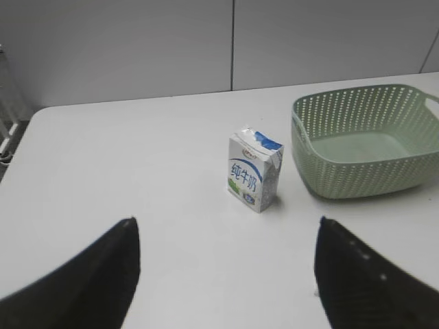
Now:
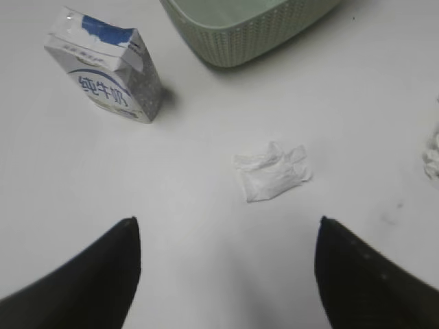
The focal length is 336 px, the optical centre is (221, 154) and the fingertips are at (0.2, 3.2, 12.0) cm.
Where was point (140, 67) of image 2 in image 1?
[277, 167]
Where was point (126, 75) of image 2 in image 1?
[267, 168]
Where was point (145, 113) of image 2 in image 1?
[261, 203]
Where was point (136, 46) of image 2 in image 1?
[280, 154]
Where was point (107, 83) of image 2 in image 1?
[250, 172]
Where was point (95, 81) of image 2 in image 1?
[242, 169]
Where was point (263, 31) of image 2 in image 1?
[360, 178]
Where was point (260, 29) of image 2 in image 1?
[358, 174]
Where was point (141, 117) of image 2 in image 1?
[256, 205]
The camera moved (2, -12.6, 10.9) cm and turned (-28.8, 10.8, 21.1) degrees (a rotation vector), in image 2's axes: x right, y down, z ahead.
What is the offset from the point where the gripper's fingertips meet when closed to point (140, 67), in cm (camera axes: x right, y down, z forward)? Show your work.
In image 1: (277, 167)
Lens distortion: small
With the camera's turn undone = (277, 167) rotated by (28.8, -10.8, -21.1) degrees = (183, -22)
Shift in y = -22 − 67 = -89 px
Pixels from centre = -22 − 154 = -176 px
Depth = (focal length × move down − pixels from centre × move ahead) / shift = (336 × (-12.6) − (-176) × 10.9) / (-89) = (-4233.6 − (-1918.4)) / (-89) = -2315.2 / (-89) = 26.0 cm
Right of the camera = (x − centre x) × depth / focal length = (140 − 221) × 26.0 / 336 = -6.3 cm
Down from the camera = (y − centre y) × depth / focal length = (67 − 154) × 26.0 / 336 = -6.7 cm
Offset = (right, down, depth) − fingertips = (-6.3, -6.7, 26.0) − (0.2, 3.2, 12.0) = (-6.5, -9.9, 14.0) cm
Between the fingers? no
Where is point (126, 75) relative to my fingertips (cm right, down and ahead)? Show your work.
In image 1: (267, 168)
Lens distortion: small
With the camera's turn undone = (267, 168) rotated by (28.8, -10.8, -21.1) degrees = (173, -17)
Shift in y = -17 − 75 = -92 px
Pixels from centre = -17 − 154 = -171 px
Depth = (focal length × move down − pixels from centre × move ahead) / shift = (336 × (-12.6) − (-171) × 10.9) / (-92) = (-4233.6 − (-1863.9)) / (-92) = -2369.7 / (-92) = 25.8 cm
Right of the camera = (x − centre x) × depth / focal length = (126 − 221) × 25.8 / 336 = -7.3 cm
Down from the camera = (y − centre y) × depth / focal length = (75 − 154) × 25.8 / 336 = -6.1 cm
Offset = (right, down, depth) − fingertips = (-7.3, -6.1, 25.8) − (0.2, 3.2, 12.0) = (-7.5, -9.3, 13.8) cm
Between the fingers? no
